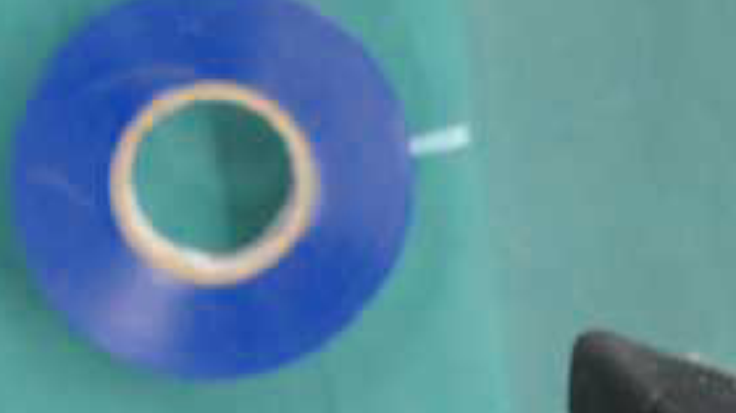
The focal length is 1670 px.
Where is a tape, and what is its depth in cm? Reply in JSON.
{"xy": [169, 309], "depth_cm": 31.9}
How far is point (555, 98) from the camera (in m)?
0.34
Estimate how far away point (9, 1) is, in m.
0.33
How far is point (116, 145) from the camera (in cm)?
31.4
